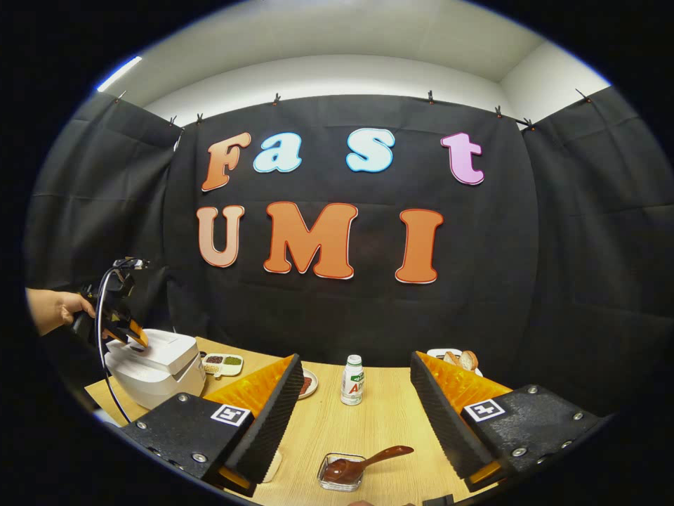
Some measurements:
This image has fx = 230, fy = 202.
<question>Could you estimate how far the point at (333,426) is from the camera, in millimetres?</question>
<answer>395 millimetres</answer>
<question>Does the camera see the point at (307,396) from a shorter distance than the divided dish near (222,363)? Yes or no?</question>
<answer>Yes</answer>
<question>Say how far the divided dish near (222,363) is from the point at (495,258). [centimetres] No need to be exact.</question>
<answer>112 centimetres</answer>
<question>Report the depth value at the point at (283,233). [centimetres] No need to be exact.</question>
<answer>85 centimetres</answer>
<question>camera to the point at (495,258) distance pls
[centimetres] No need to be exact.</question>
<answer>70 centimetres</answer>
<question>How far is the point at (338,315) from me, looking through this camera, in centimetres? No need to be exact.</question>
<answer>81 centimetres</answer>
